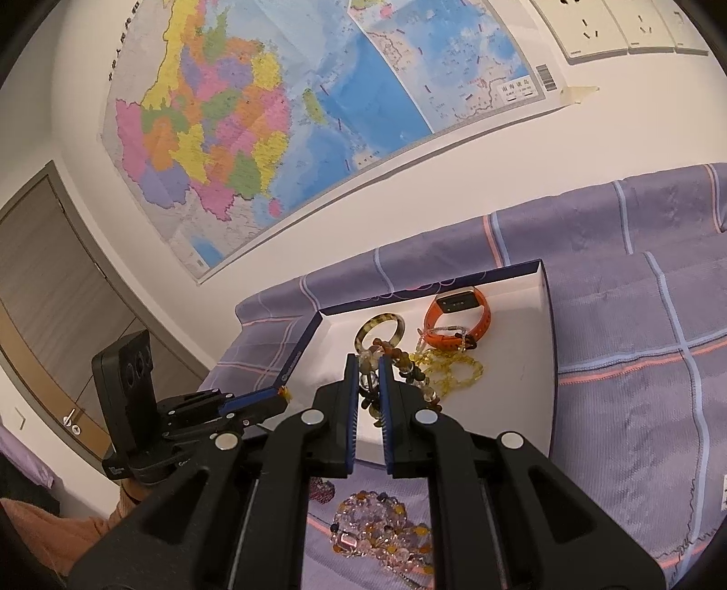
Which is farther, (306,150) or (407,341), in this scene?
(306,150)

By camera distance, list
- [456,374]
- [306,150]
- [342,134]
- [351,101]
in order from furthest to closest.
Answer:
[306,150], [342,134], [351,101], [456,374]

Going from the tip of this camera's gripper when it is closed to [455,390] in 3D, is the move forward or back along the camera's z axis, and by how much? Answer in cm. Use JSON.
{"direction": "forward", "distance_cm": 8.4}

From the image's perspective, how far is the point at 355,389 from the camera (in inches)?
3.68

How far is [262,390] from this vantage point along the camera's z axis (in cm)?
22.6

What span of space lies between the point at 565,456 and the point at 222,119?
555mm

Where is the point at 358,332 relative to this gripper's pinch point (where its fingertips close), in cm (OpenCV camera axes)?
(-1.0, 1.3, 21.0)

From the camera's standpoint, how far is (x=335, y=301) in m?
0.483

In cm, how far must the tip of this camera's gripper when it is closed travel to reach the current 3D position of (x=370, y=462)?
10.9

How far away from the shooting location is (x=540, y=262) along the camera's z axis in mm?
218

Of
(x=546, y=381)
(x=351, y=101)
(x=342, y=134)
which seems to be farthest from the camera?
(x=342, y=134)

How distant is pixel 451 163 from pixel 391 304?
182mm

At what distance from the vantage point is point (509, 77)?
7.42 inches

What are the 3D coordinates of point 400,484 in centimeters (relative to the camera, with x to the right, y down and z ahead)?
(2.6, 14.6, 17.5)

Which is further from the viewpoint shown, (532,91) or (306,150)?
(306,150)

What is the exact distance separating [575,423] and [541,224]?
21.5 cm

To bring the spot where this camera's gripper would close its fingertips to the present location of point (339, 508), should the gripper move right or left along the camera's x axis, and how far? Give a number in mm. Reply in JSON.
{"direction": "left", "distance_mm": 24}

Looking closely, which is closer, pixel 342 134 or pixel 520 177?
pixel 520 177

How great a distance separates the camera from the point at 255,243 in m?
0.518

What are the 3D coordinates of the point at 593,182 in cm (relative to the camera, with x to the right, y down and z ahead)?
(25.4, -12.3, 21.7)

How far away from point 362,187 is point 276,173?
0.456ft

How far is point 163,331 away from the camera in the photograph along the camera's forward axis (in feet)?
4.065

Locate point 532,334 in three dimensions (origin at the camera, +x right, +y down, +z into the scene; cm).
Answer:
(14.1, 3.6, 20.5)

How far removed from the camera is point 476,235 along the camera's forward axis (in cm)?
30.9

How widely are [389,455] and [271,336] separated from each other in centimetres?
47.3

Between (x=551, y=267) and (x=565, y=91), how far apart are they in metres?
0.192

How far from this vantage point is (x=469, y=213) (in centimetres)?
31.7
